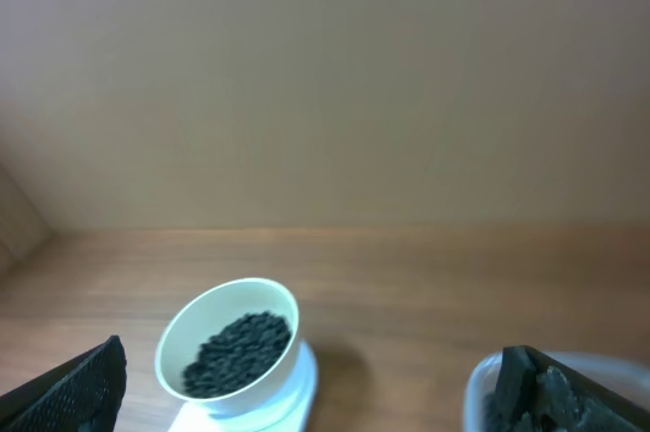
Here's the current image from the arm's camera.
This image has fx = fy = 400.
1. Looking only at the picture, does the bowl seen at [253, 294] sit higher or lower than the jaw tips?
higher
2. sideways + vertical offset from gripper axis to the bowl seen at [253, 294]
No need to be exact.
left: 9 centimeters; down: 23 centimeters
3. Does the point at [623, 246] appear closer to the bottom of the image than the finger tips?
no
